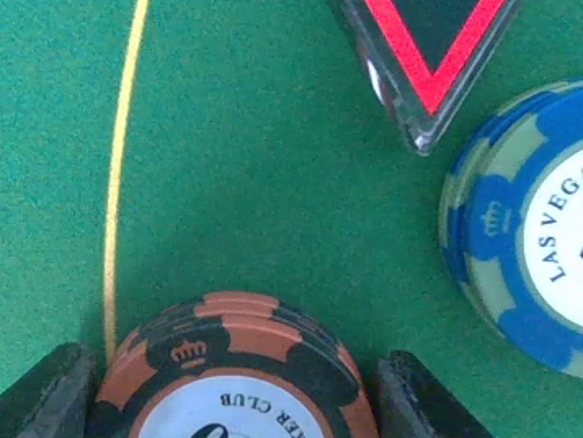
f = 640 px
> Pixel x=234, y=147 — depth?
Roughly 9.2 centimeters.
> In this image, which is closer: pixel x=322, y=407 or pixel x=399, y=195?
Pixel x=322, y=407 is nearer the lens.
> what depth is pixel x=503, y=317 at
Roughly 8.9 centimeters.
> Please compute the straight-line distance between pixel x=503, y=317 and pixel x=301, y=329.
2.7 centimeters or so.
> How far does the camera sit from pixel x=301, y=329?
Roughly 8.7 centimeters.
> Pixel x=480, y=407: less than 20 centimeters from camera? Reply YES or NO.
YES
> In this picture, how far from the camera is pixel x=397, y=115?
Looks like 8.6 centimeters.
